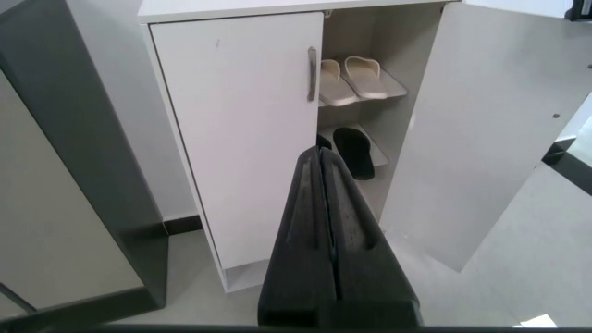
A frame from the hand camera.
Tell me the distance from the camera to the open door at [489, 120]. The open door at [489, 120] sits 0.548 meters from the camera.
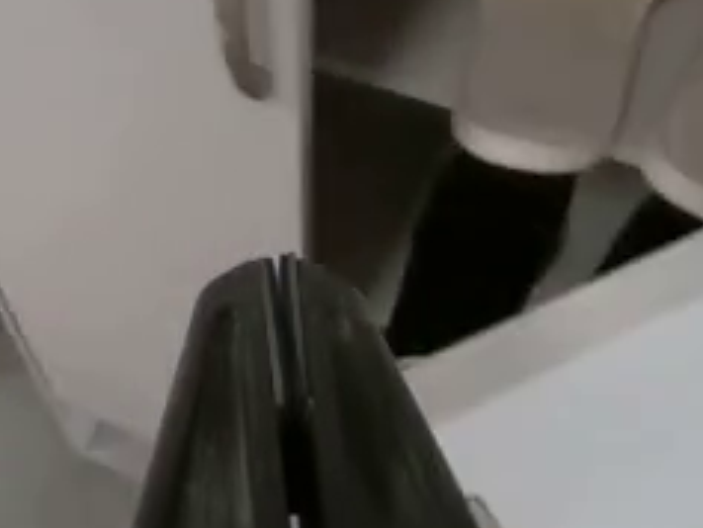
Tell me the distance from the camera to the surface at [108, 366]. The surface at [108, 366] sits 0.839 meters from the camera.
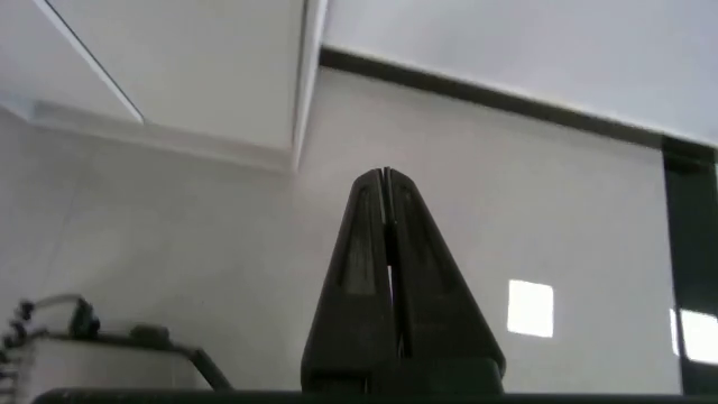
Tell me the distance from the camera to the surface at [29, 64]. The surface at [29, 64] sits 0.559 meters from the camera.
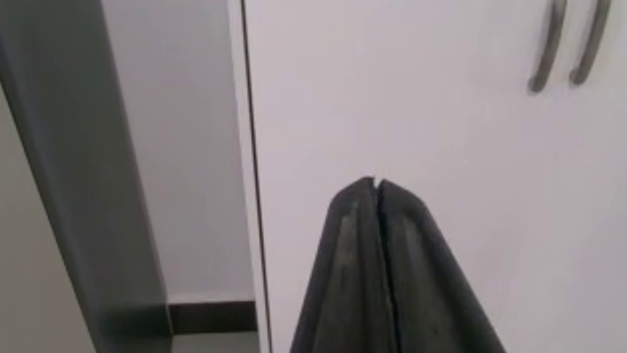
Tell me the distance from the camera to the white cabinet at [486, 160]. The white cabinet at [486, 160] sits 0.545 meters from the camera.
